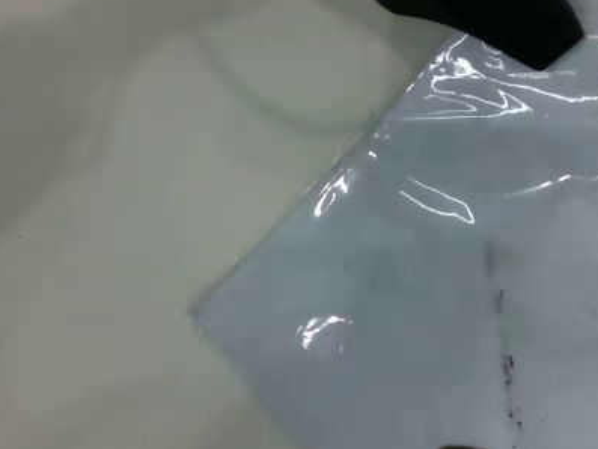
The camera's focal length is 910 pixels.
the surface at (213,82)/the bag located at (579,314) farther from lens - The surface at (213,82).
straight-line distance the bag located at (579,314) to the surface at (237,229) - 14.1 cm.
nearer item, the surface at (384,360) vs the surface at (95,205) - The surface at (384,360).
